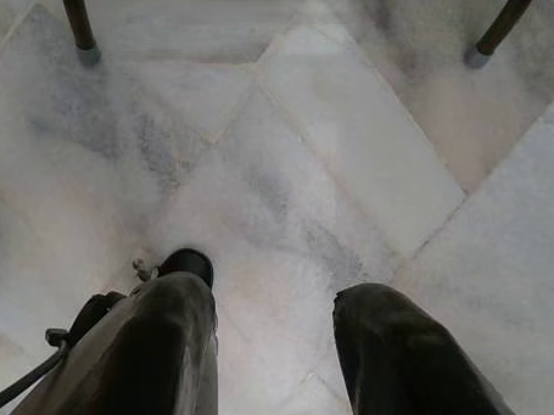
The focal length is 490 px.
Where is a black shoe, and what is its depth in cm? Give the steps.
Location: (185, 259)
Edge pixels: (165, 260), (212, 271)
Span in the image = √((212 − 165)² + (271 − 260)²) = 48 px
Physical span ≈ 6.1 cm
Distance from the camera = focal length × physical span / span in the image = 490 × 6.1 / 48 = 62.3 cm
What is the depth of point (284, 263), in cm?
65.0
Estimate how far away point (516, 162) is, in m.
0.648
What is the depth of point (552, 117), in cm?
64.3
